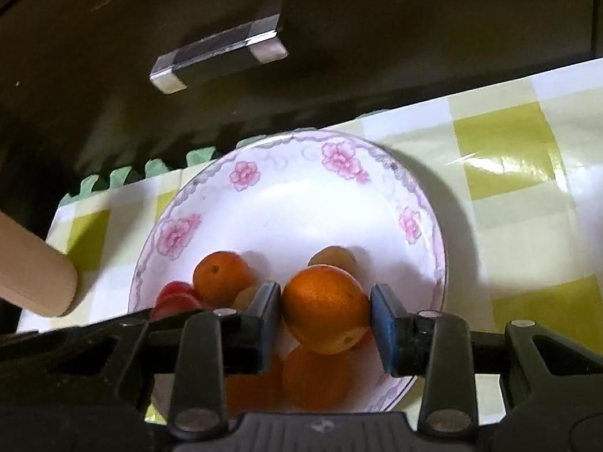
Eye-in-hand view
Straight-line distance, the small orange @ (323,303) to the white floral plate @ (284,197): 13.5 cm.
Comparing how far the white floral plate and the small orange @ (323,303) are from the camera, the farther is the white floral plate.
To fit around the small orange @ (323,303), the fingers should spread 2.8 cm.
